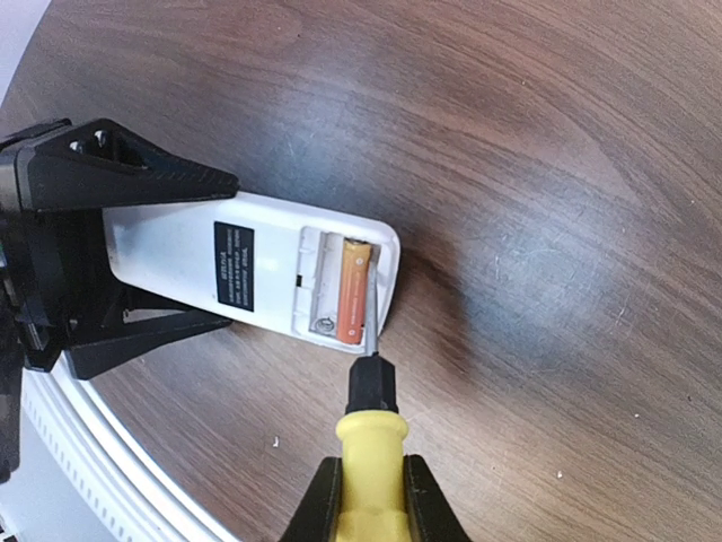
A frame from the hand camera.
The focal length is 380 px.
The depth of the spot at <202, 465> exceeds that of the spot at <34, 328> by 75 mm.
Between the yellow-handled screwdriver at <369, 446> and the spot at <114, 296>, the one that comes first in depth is the yellow-handled screwdriver at <369, 446>.
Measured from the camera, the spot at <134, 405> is 209 mm away.
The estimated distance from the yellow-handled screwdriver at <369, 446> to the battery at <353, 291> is 64 mm.
